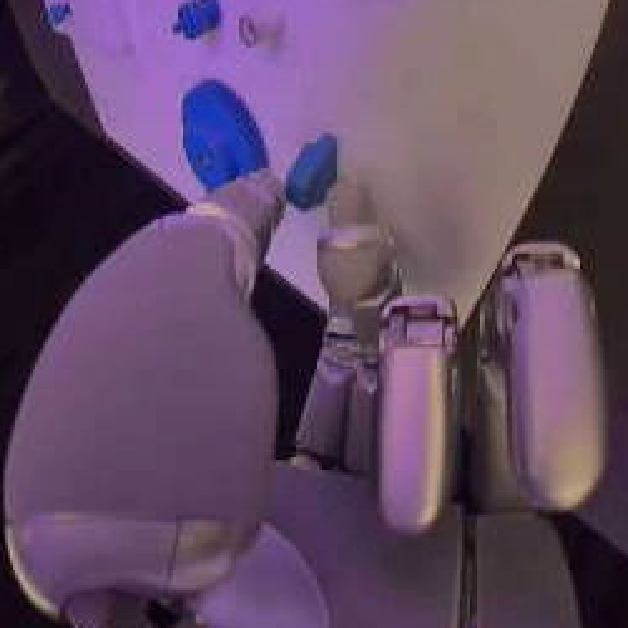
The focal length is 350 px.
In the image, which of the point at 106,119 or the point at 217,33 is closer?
the point at 217,33

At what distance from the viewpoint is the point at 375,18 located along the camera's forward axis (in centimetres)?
9.3

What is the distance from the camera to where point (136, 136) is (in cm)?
26.9

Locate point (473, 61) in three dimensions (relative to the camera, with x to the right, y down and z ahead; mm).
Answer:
(49, -59, 85)

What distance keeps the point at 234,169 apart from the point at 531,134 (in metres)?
0.140

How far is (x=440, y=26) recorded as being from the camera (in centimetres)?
8.4

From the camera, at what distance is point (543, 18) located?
0.215 feet

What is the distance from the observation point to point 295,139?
6.14 inches

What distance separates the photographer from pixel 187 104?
17.1cm

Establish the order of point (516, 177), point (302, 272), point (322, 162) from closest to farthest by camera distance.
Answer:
point (516, 177) → point (322, 162) → point (302, 272)

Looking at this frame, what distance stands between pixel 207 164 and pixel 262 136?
3.6cm

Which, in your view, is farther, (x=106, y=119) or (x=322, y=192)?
(x=106, y=119)

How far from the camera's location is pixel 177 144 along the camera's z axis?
233 millimetres

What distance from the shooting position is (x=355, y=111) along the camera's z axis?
0.411ft

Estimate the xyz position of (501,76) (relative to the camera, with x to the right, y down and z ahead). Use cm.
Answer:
(5.7, -5.4, 8.4)

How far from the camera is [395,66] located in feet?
0.335

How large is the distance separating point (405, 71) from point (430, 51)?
12mm

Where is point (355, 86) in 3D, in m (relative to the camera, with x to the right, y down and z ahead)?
(0.017, -0.068, 0.117)

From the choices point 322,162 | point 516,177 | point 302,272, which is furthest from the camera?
point 302,272

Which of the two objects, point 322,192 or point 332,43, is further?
point 322,192

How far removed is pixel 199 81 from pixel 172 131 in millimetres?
69

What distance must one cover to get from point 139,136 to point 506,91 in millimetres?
290

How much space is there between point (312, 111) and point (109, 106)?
252 mm
